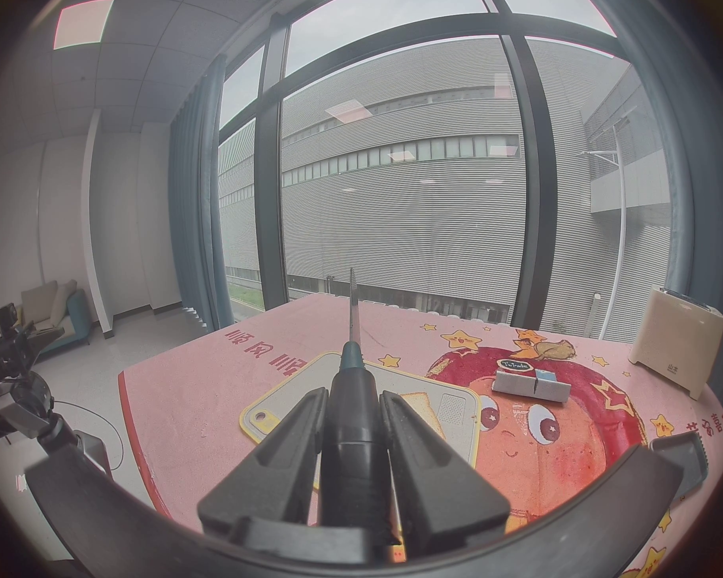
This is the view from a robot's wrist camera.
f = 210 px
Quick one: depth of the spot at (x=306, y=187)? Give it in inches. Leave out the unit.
45.1
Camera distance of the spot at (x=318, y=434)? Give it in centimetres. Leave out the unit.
6.5
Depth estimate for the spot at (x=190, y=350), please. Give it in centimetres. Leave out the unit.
33.8
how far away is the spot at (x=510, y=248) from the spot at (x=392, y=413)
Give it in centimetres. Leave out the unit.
90.0
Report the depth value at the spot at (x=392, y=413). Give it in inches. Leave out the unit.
2.8
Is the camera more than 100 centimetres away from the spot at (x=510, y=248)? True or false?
false
